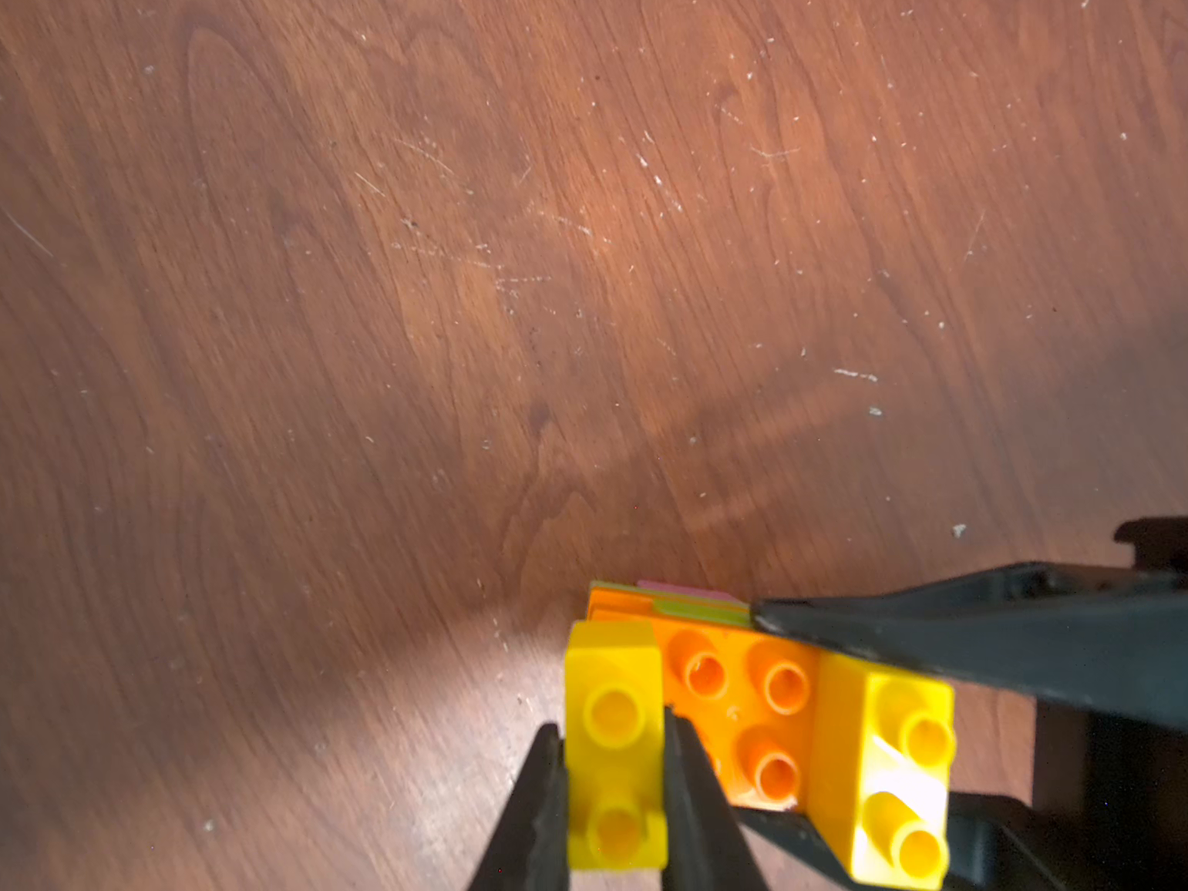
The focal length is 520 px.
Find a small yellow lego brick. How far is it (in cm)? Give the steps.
Position in the image: (615, 680)
Edges: (564, 746), (663, 743)
Span in the image = √((663 − 564)² + (746 − 743)²) = 99 px
True span ≈ 1.5 cm
Distance from the camera = focal length × true span ÷ span in the image = 520 × 1.5 ÷ 99 = 7.9 cm
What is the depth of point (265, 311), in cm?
15.1
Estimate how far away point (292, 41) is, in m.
0.16
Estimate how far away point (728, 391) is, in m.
0.18
